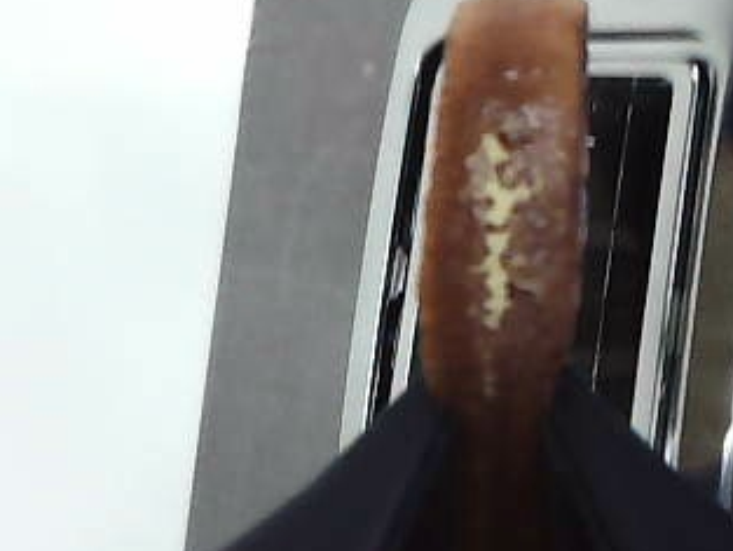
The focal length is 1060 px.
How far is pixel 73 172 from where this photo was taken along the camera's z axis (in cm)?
67.5

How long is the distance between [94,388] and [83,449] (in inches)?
1.48

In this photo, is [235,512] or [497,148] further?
[235,512]

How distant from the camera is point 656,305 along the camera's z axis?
0.961 feet

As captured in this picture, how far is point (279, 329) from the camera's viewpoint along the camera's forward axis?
2.362ft

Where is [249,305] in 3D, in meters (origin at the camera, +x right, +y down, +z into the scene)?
(-0.079, 0.020, 0.745)

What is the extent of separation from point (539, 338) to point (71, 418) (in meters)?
0.63

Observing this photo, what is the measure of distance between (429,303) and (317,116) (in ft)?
1.97

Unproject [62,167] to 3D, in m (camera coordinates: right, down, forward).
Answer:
(-0.183, -0.067, 0.670)

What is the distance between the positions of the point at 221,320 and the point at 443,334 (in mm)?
665

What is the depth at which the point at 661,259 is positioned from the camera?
29.2 centimetres

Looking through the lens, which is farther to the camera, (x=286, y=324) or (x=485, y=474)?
(x=286, y=324)

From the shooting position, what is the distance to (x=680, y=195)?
0.946 ft

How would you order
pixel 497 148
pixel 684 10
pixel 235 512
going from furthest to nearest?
pixel 235 512
pixel 684 10
pixel 497 148

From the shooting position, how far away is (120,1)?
2.229 feet

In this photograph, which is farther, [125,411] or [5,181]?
[125,411]

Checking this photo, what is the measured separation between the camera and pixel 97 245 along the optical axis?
691mm

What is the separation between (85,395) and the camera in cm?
70.0

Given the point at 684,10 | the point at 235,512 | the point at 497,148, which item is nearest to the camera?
the point at 497,148

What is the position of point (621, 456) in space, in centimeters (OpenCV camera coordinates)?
(2.4, 1.7, 10.2)

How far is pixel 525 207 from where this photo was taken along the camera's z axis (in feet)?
0.35

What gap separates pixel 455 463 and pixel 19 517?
0.62 meters

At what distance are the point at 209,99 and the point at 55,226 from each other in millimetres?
132
